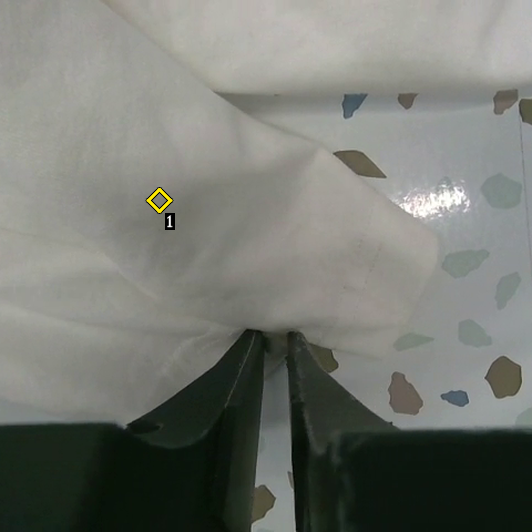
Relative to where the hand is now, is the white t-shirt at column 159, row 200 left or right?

left

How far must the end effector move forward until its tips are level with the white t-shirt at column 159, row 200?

roughly 0.010 metres

